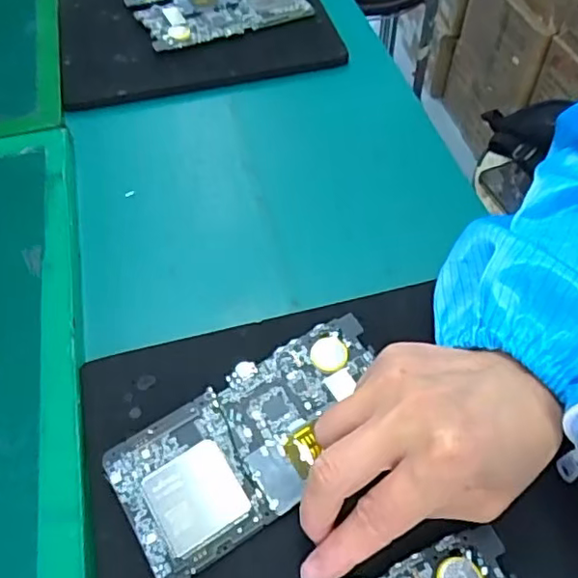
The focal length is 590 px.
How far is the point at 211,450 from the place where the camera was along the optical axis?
0.304 metres

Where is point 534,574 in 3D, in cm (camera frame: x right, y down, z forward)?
(11.2, 13.0, 28.2)

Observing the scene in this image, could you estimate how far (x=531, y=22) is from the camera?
3.797ft

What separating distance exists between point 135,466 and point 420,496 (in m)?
0.140

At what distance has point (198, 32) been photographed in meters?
0.514

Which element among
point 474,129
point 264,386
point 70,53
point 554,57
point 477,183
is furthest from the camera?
point 474,129

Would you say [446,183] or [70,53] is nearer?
[70,53]

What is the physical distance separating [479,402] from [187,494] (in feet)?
0.477

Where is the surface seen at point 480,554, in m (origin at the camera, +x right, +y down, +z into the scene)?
(0.087, 0.121, 0.280)

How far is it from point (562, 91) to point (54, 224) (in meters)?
1.038

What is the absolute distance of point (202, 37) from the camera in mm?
513

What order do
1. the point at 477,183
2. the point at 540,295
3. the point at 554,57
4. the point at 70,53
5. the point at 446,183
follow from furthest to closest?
the point at 554,57, the point at 477,183, the point at 446,183, the point at 70,53, the point at 540,295

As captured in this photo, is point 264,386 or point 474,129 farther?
point 474,129

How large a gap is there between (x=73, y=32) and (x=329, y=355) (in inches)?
15.80

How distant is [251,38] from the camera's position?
1.720 feet

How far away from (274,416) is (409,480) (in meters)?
0.090

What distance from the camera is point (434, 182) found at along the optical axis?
571 millimetres

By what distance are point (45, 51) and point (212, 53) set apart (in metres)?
0.145

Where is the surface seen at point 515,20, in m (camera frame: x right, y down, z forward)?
(0.467, -0.553, 1.201)

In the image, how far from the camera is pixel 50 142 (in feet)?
1.405

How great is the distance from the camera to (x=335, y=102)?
1.719 ft

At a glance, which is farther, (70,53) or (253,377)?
(70,53)

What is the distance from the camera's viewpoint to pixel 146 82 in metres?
0.487
